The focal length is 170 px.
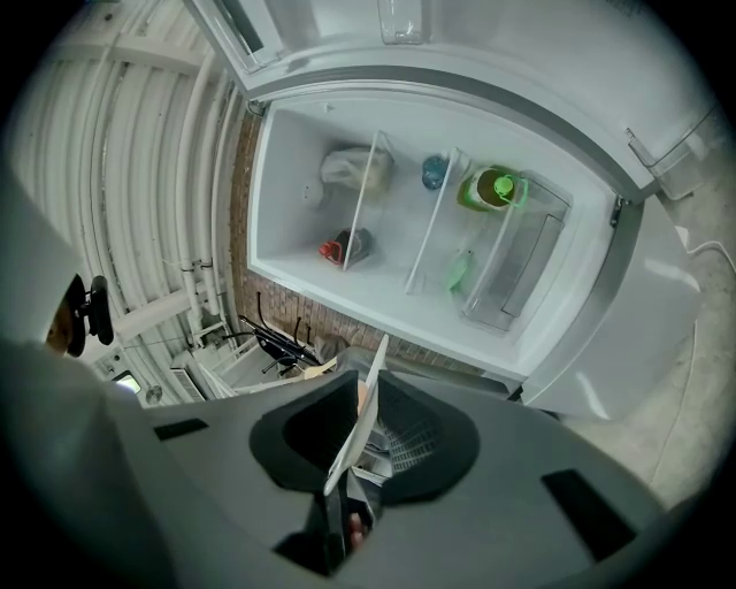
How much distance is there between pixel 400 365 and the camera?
21.38 inches

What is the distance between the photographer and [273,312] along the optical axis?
1.322 m

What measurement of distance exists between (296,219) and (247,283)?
1.150 m

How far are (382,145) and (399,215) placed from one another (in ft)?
0.923

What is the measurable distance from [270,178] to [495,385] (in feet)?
3.024

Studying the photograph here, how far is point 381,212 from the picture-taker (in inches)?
26.91

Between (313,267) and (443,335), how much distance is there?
0.390m

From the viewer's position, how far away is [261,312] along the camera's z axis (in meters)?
1.379

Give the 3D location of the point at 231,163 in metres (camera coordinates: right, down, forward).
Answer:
(-1.059, -0.966, 0.945)

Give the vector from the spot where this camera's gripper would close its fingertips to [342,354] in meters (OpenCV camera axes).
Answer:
(-0.095, 0.186, 0.506)

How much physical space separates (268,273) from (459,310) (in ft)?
1.804

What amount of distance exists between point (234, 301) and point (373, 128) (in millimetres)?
1861

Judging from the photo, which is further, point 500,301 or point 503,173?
point 500,301

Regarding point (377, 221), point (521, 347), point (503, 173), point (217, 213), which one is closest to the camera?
point (503, 173)

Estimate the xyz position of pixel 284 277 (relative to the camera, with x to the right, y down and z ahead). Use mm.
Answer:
(-222, -31, 426)

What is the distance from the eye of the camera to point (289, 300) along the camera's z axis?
1212mm

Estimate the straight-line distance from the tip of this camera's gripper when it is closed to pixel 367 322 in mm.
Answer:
285

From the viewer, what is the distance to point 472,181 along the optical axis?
35.1cm

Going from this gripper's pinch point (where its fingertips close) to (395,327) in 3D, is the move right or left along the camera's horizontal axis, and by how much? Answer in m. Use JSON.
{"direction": "right", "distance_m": 0.062}

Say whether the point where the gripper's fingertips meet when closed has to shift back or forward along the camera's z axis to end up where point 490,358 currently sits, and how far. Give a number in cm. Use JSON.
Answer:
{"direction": "forward", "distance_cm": 22.3}

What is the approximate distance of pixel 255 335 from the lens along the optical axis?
28.96 inches

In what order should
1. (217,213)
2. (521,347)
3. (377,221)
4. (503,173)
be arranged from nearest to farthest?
1. (503,173)
2. (521,347)
3. (377,221)
4. (217,213)

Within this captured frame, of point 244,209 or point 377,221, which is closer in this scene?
point 377,221

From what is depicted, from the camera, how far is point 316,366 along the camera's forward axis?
657 millimetres

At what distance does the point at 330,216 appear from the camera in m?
0.671

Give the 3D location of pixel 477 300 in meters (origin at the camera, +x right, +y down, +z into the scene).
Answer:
(0.276, 0.028, 0.404)
